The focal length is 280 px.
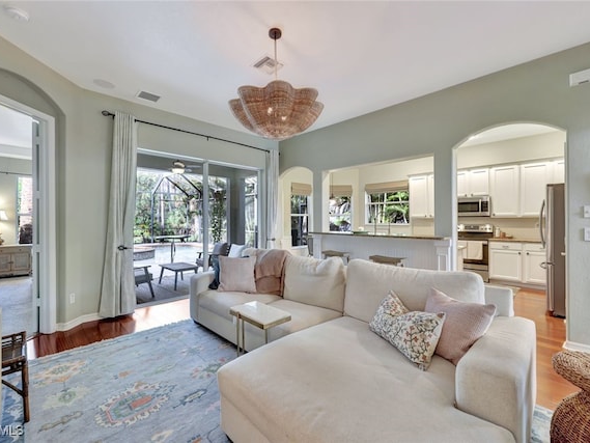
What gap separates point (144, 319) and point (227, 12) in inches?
139

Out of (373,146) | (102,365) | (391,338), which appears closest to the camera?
(391,338)

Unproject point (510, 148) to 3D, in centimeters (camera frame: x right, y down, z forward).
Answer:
(414, -140, 554)

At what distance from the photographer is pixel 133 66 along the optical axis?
9.56ft

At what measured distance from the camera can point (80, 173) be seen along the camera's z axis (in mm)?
3330

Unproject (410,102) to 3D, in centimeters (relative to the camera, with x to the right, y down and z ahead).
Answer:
(163, -170, 403)

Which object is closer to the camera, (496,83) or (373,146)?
(496,83)

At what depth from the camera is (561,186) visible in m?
3.70

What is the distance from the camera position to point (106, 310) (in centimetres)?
348

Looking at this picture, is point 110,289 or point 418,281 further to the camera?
point 110,289

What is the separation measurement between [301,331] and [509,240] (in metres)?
5.10

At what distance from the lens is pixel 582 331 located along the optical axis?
112 inches

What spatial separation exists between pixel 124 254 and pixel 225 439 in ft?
9.59

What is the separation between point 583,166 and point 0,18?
5.32 meters

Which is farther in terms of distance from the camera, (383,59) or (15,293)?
(15,293)

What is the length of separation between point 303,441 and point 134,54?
3.40 meters

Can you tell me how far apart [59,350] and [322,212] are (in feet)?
13.4

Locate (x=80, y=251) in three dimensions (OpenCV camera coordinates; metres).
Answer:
(-2.70, 0.38, 3.38)

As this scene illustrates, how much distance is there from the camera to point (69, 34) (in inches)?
93.4

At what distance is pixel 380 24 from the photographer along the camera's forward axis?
2377mm

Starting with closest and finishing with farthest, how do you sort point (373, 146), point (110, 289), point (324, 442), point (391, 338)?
point (324, 442), point (391, 338), point (110, 289), point (373, 146)

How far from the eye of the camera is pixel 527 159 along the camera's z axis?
5361 mm

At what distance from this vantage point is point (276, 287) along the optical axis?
311 centimetres
